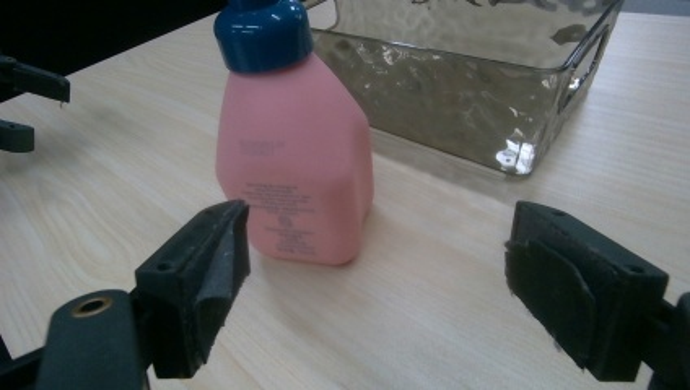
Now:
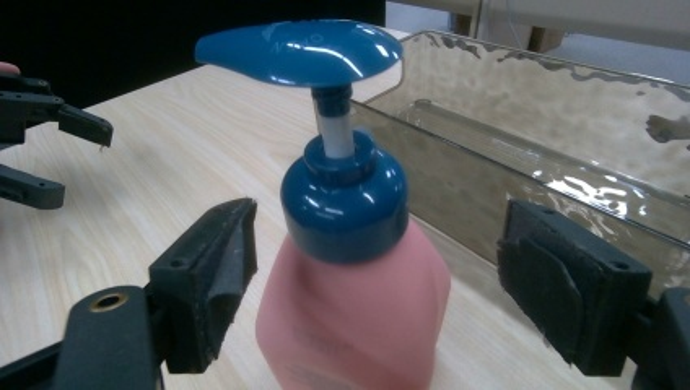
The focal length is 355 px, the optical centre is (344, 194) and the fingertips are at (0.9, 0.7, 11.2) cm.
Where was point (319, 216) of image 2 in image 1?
[244, 33]
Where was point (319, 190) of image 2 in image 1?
[242, 16]
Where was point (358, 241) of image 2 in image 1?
[273, 49]
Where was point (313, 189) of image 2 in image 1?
[238, 16]
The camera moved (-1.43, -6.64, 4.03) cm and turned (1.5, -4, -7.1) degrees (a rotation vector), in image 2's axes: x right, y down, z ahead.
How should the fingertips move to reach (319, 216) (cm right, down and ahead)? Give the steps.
Match in image 1: (244, 33)
Lens distortion: small
Corrected for the turn = (244, 33) rotated by (-1.5, 4, 7.1) degrees = (291, 37)
Disparity in y = 37 - 216 = -179 px
Pixels from centre = 37 - 194 = -157 px
Depth = (focal length * move down - pixels from centre * move ahead) / disparity = (355 * (-6.64) - (-157) * 4.03) / (-179) = (-2357.2 - (-632.71)) / (-179) = -1724.49 / (-179) = 9.6 cm
Right of the camera = (x - centre x) * depth / focal length = (319 - 344) * 9.6 / 355 = -0.7 cm
Down from the camera = (y - centre y) * depth / focal length = (216 - 194) * 9.6 / 355 = 0.6 cm
Offset = (right, down, depth) - fingertips = (-0.7, 0.6, 9.6) - (0.9, 0.7, 11.2) = (-1.6, -0.1, -1.6) cm
Between the fingers? yes
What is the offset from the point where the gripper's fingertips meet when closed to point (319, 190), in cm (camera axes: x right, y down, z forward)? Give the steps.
Match in image 1: (242, 16)
Lens distortion: small
Corrected for the turn = (242, 16) rotated by (-1.5, 4, 7.1) degrees = (291, 21)
Disparity in y = 21 - 190 = -169 px
Pixels from centre = 21 - 194 = -173 px
Depth = (focal length * move down - pixels from centre * move ahead) / disparity = (355 * (-6.64) - (-173) * 4.03) / (-169) = (-2357.2 - (-697.19)) / (-169) = -1660.01 / (-169) = 9.8 cm
Right of the camera = (x - centre x) * depth / focal length = (319 - 344) * 9.8 / 355 = -0.7 cm
Down from the camera = (y - centre y) * depth / focal length = (190 - 194) * 9.8 / 355 = -0.1 cm
Offset = (right, down, depth) - fingertips = (-0.7, -0.1, 9.8) - (0.9, 0.7, 11.2) = (-1.6, -0.8, -1.4) cm
Between the fingers? maybe
